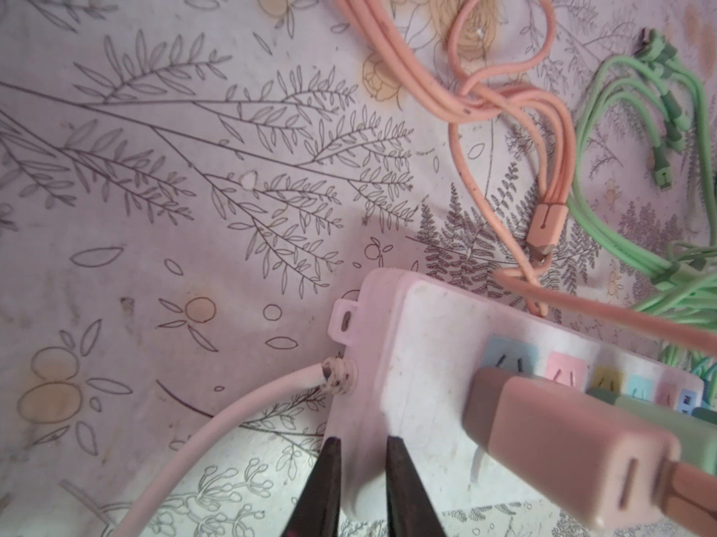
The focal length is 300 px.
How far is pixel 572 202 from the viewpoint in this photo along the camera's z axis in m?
0.158

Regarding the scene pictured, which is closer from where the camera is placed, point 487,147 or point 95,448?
point 95,448

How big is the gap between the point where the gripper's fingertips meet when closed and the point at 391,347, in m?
0.033

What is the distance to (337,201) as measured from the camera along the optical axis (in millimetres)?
116

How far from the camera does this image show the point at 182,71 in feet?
0.304

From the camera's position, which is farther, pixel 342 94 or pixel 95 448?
pixel 342 94

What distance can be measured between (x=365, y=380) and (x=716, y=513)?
9.2cm

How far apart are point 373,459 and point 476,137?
0.452ft

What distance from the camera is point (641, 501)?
0.250 ft

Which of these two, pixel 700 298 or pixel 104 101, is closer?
pixel 104 101

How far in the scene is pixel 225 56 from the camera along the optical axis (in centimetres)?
9.8

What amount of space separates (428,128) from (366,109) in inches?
1.22

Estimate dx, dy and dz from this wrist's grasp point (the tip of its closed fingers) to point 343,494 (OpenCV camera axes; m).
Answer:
(-0.006, 0.012, 0.000)

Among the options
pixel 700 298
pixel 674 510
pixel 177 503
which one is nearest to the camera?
pixel 674 510

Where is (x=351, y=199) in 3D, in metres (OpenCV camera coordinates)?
(-0.003, -0.025, 0.119)

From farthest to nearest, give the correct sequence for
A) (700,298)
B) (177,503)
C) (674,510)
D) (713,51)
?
1. (713,51)
2. (700,298)
3. (177,503)
4. (674,510)

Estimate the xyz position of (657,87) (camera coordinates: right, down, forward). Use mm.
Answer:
(219, -124, 222)

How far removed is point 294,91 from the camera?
0.107 meters

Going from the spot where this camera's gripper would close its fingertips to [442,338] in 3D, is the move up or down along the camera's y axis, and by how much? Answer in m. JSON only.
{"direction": "up", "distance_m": 0.032}

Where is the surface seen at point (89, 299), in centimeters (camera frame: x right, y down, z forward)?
(-7.5, 0.8, 8.5)

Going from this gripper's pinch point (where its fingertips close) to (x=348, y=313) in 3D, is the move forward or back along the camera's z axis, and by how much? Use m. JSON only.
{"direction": "forward", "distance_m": 0.024}

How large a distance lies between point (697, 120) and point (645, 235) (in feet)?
0.398

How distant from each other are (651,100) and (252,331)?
30.1cm

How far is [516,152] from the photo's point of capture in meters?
0.161

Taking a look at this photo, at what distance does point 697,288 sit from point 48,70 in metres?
0.241

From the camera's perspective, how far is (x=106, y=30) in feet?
0.278

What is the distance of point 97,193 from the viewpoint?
85 millimetres
